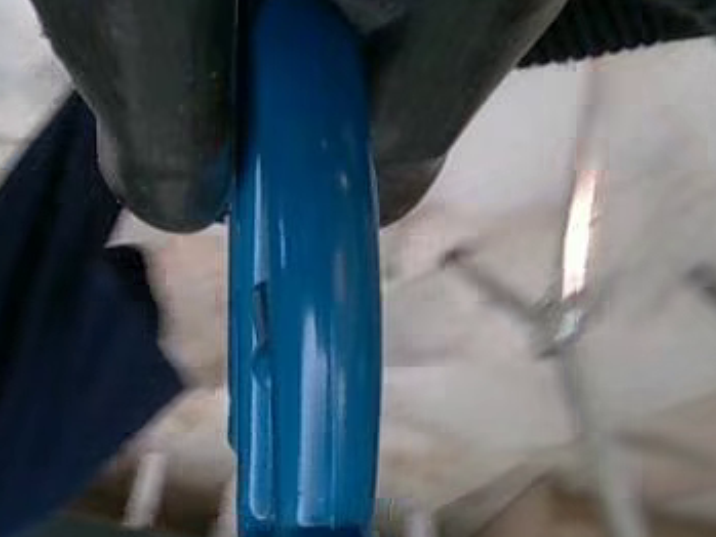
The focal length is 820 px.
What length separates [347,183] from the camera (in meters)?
0.067

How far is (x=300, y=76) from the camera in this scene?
0.068m

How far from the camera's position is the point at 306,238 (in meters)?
0.067

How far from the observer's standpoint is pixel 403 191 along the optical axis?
0.084 metres

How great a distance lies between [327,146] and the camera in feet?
0.221

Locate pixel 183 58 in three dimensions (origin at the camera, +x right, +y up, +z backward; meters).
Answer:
(-0.014, 0.017, -0.064)

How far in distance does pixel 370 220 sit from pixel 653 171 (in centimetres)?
110.9

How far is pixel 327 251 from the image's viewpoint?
67 mm

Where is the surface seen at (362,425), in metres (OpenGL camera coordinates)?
(0.000, -0.013, -0.070)

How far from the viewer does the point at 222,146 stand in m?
0.076

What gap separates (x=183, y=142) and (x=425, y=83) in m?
0.022

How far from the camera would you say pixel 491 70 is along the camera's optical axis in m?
0.070

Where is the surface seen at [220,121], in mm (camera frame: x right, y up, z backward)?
(-12, 13, -72)

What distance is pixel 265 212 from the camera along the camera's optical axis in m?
0.069
